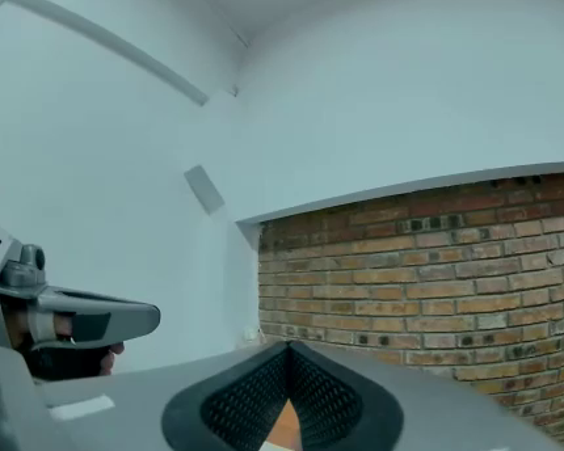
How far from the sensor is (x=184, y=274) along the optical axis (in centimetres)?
78.0

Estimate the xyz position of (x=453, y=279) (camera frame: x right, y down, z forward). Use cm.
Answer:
(57.2, 17.1, 51.3)

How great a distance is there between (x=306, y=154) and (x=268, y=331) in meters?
0.81

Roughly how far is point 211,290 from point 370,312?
2.116 feet

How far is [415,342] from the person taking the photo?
52.4cm

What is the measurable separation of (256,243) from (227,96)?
0.89m

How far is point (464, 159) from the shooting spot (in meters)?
0.45

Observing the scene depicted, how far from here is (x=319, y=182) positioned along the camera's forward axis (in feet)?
2.35

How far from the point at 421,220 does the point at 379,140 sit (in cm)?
32.1

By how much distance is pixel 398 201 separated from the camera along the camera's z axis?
682 millimetres

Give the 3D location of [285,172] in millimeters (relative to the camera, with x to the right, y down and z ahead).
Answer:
(13, -222, 817)

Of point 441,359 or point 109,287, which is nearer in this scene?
point 441,359

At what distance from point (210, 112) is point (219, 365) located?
1.20 meters

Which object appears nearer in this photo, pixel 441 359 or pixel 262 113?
pixel 441 359

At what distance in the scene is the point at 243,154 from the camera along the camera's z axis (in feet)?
3.29

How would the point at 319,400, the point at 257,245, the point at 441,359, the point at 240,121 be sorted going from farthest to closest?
the point at 240,121 → the point at 257,245 → the point at 441,359 → the point at 319,400

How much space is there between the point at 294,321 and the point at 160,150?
0.99 metres

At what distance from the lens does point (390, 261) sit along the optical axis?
64.9cm

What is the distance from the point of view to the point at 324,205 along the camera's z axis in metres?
0.74

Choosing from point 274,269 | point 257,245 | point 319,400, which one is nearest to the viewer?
point 319,400

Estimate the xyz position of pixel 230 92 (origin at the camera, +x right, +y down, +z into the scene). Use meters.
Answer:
(-0.347, -0.888, 1.187)

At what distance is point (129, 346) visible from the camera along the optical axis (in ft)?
1.60

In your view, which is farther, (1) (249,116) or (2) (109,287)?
(1) (249,116)
